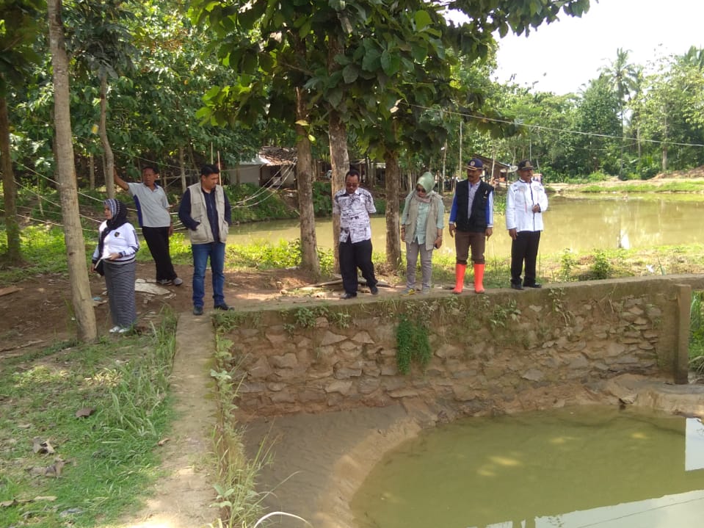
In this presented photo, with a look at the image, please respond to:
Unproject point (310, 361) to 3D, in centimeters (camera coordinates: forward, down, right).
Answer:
(653, 105, -45)

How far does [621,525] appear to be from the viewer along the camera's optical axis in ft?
16.3

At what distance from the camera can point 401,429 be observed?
6.55 metres

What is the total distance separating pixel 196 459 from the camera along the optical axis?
3417 mm

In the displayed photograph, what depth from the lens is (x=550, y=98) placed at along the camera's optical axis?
46.0m

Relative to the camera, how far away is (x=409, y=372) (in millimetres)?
6897

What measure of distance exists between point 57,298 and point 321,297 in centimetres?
337

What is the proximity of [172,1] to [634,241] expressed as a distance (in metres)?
13.7

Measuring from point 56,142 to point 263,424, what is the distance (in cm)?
336

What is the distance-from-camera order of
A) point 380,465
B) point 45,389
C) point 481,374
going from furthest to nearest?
point 481,374 > point 380,465 > point 45,389

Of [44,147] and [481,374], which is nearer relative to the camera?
[481,374]

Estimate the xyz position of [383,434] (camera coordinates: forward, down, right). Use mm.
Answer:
(6404, 1801, 329)

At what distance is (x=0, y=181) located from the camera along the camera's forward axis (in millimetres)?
20307

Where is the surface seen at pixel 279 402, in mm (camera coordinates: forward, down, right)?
(6464, 1480, -782)

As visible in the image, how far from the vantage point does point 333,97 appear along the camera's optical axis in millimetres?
6770

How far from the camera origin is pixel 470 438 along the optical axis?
6.51 meters

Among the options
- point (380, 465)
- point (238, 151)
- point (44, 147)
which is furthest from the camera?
point (238, 151)

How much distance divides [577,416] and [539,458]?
3.93 ft

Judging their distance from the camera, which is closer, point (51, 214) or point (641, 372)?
point (641, 372)

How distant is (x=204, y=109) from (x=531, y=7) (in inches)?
176

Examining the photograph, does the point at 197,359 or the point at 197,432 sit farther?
the point at 197,359

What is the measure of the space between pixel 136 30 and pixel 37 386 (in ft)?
20.2

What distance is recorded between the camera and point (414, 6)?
7625 mm
